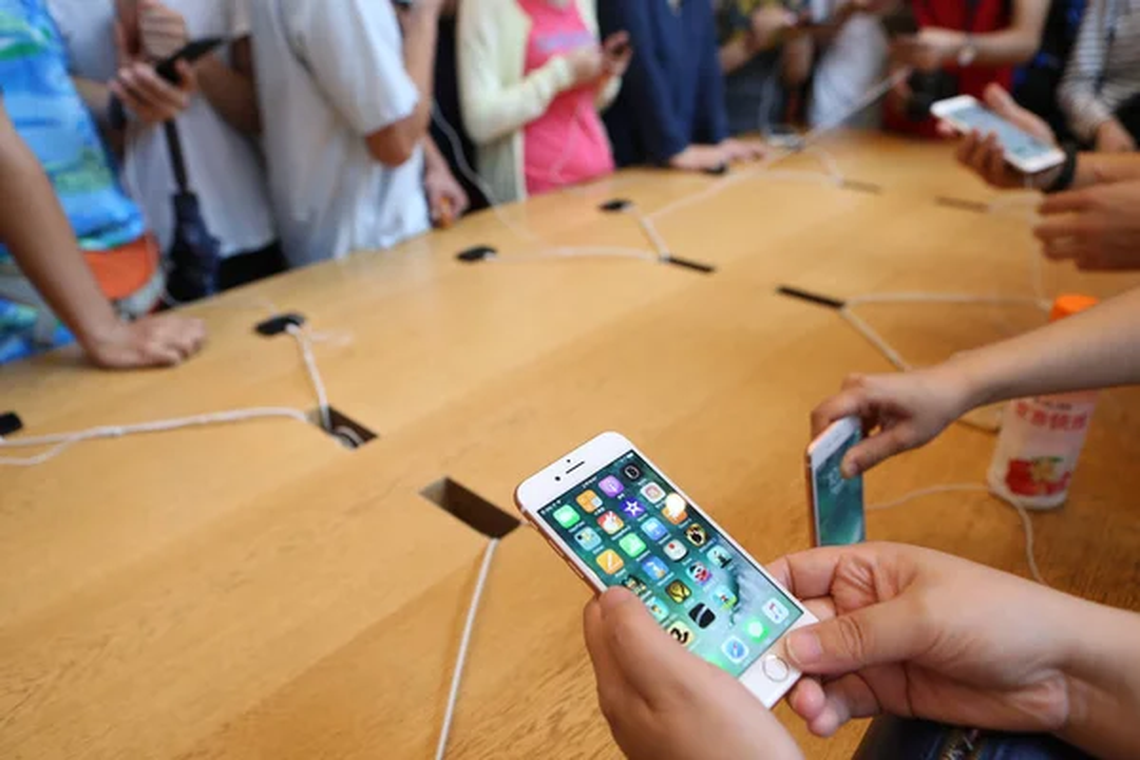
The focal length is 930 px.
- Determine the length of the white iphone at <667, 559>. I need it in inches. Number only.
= 5.1
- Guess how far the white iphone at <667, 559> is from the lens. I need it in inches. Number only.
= 14.9
